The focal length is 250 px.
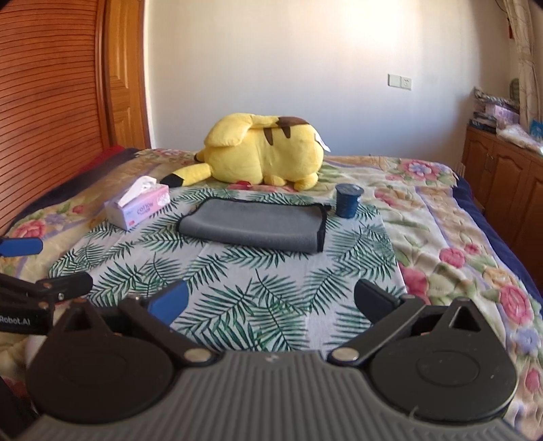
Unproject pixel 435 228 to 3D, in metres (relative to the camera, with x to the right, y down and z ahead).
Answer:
(0.433, 0.014, 0.570)

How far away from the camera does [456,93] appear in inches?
49.21

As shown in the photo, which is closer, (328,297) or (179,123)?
(328,297)

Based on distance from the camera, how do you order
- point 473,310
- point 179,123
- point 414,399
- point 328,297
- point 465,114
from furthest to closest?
point 179,123 → point 465,114 → point 328,297 → point 473,310 → point 414,399

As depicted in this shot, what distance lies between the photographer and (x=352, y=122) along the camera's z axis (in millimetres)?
1582

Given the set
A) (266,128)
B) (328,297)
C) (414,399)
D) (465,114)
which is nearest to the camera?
(414,399)

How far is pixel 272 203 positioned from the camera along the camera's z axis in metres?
0.636

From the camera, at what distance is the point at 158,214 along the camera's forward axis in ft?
1.897

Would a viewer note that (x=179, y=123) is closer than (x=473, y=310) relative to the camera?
No

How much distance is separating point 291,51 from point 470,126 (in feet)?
4.552

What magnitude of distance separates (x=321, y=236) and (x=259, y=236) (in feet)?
0.378

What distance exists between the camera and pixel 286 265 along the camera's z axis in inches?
16.80

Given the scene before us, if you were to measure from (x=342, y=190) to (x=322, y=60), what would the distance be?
4.385 feet

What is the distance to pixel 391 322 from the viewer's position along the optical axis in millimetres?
69

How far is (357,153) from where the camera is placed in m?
1.677

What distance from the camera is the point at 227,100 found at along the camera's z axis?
66.12 inches

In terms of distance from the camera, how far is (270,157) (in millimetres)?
755

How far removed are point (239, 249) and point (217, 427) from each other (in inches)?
17.11

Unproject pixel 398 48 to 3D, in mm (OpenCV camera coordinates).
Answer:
(841, -1178, 1228)

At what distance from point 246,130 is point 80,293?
2.256 ft

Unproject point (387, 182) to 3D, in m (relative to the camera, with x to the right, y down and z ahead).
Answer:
(0.406, -0.145, 0.821)

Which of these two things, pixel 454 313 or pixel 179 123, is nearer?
pixel 454 313

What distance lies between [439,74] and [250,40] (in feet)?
4.429
